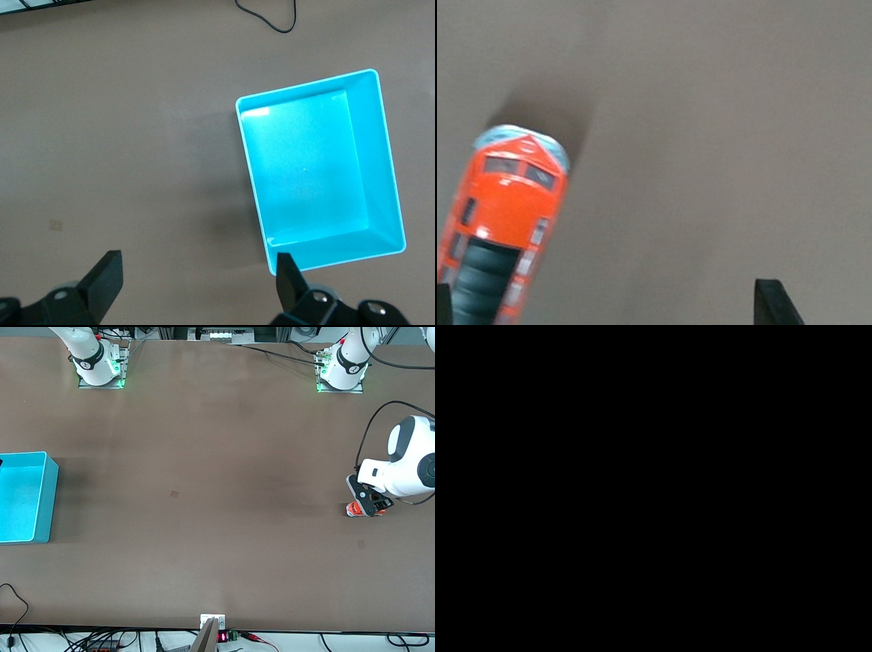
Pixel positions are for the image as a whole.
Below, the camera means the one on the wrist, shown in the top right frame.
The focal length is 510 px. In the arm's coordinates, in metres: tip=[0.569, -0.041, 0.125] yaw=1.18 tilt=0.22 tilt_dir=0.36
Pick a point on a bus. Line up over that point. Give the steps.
Bus: pixel (503, 250)
Where the gripper would land: (584, 153)
Gap right in the picture: about -0.042 m
Gap up in the picture: about -0.026 m
Picture right, in the arm's axes = (cos(yaw), sin(yaw)) = (cos(1.18), sin(1.18)) = (0.381, 0.925)
Picture up, in the arm's axes = (-sin(yaw), cos(yaw)) = (-0.925, 0.381)
Move = gap right * picture right + gap up * picture up = -0.042 * (0.381, 0.925) + (-0.026) * (-0.925, 0.381) = (0.008, -0.049) m
New position = tip + move = (0.569, -0.041) + (0.008, -0.049) = (0.577, -0.090) m
Length of the move = sqrt(0.008^2 + (-0.049)^2) = 0.050 m
Lined up already (within 0.02 m)? 0.050 >= 0.02, so no
